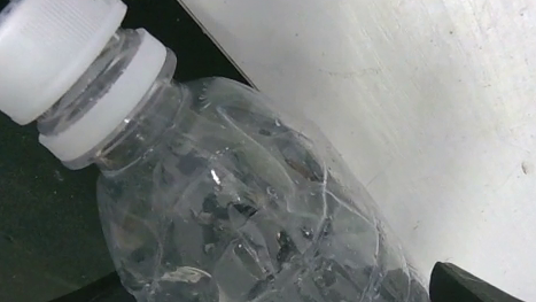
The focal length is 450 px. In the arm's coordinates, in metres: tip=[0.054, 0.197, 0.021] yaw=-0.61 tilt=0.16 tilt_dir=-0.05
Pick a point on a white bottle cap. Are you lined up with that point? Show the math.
White bottle cap: pixel (51, 33)
Where the gripper would land: (289, 224)
Gap right in the image: about -0.046 m
Gap up in the image: about 0.084 m
Image right, in the arm's axes = (cos(yaw), sin(yaw)) = (cos(-0.61), sin(-0.61)) = (0.820, -0.573)
Image up, in the arm's axes = (-sin(yaw), cos(yaw)) = (0.573, 0.820)
Move = gap right * image right + gap up * image up = -0.046 * (0.820, -0.573) + 0.084 * (0.573, 0.820) = (0.010, 0.095) m
Target = tip + move = (0.054, 0.197) + (0.010, 0.095) = (0.064, 0.292) m
Distance to move = sqrt(0.010^2 + 0.095^2) = 0.096 m
Lined up (within 0.02 m)? 0.096 >= 0.02, so no
